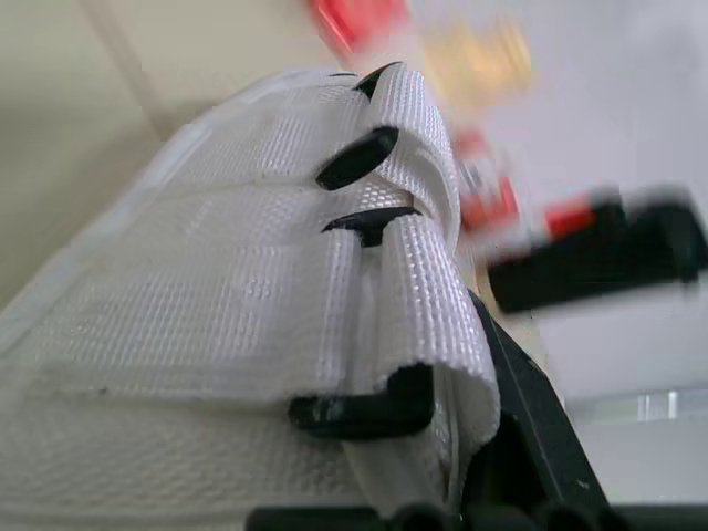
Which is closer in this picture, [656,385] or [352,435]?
[352,435]

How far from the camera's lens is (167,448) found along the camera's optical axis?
8.0 cm

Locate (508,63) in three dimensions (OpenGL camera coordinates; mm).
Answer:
(115, 152, -320)

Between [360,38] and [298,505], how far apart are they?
31.1cm

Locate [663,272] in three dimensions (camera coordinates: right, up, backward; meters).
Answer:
(0.220, -0.004, -0.303)

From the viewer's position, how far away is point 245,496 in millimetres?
77

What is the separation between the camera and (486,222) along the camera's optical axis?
37.7 centimetres

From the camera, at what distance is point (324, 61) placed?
28.7 centimetres

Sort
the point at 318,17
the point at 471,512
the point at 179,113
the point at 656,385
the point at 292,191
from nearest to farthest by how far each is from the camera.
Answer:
1. the point at 471,512
2. the point at 292,191
3. the point at 179,113
4. the point at 318,17
5. the point at 656,385

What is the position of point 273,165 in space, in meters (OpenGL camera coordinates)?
(-0.018, 0.023, -0.098)

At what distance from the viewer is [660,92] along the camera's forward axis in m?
0.477

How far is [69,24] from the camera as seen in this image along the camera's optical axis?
138 mm

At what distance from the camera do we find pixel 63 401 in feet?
0.268

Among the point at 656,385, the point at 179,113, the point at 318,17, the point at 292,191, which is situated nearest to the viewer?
the point at 292,191

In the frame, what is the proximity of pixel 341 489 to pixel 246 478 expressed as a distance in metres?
0.017

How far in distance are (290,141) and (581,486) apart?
91mm

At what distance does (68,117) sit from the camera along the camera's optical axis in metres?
0.128

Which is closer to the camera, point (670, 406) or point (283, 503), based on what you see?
point (283, 503)

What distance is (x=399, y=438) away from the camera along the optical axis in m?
0.073

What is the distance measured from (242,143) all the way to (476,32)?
0.264 m

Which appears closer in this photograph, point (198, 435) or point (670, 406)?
point (198, 435)

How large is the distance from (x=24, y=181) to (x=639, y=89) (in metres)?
0.581
